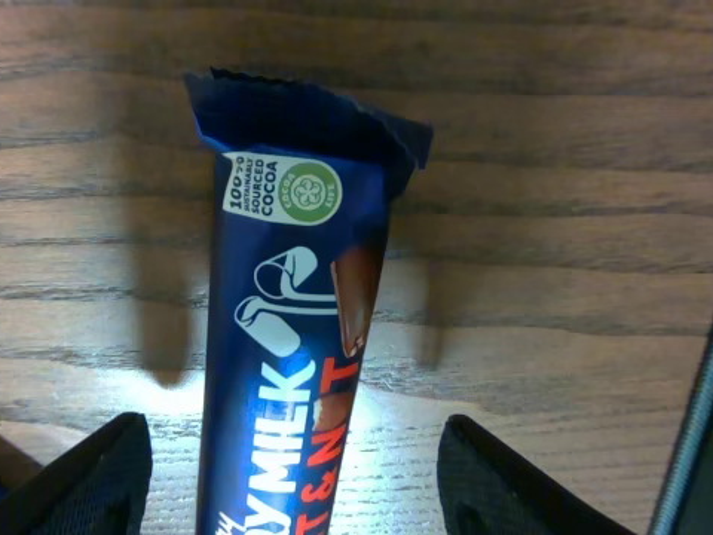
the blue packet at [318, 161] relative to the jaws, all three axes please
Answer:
Right by 0.5 cm / up by 5.4 cm / forward by 0.4 cm.
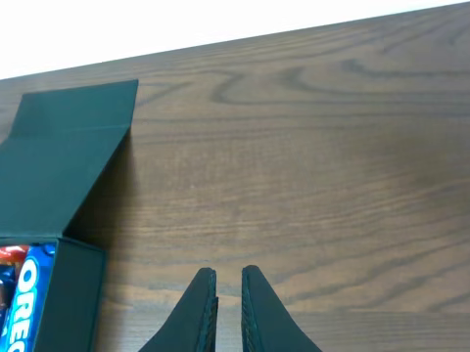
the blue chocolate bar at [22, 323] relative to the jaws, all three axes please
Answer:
Left by 17.9 cm / down by 16.4 cm / forward by 12.5 cm.
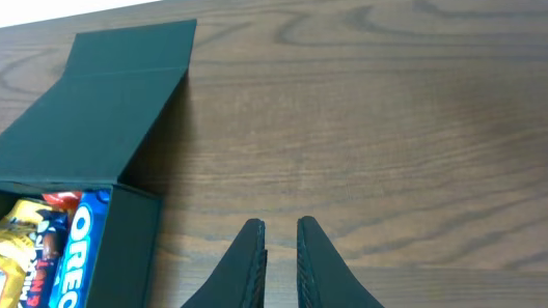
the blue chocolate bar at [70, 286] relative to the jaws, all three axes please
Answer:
Left by 17.2 cm / down by 17.0 cm / forward by 12.1 cm.
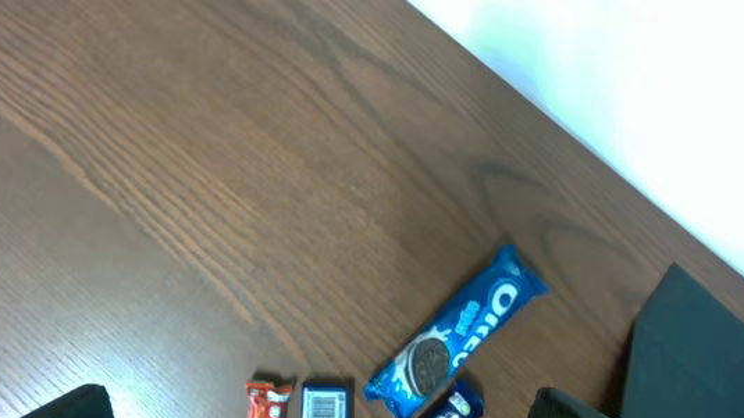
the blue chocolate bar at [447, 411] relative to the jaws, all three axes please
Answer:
Right by 11.4 cm / down by 22.6 cm / forward by 21.8 cm.
